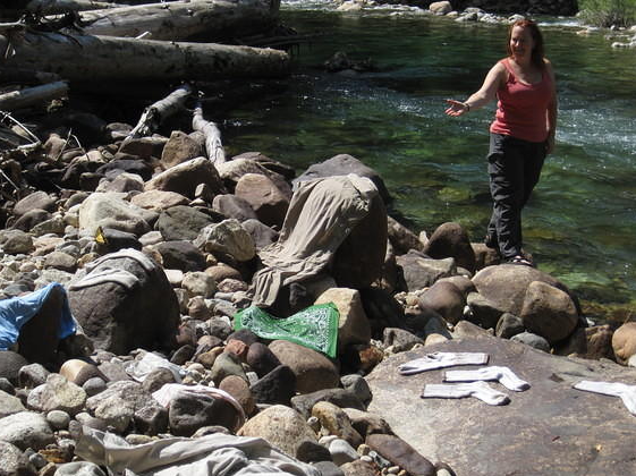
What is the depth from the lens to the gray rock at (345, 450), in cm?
389.6
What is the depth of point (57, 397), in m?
3.84
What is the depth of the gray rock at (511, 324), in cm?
602.7
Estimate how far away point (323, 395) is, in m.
4.47
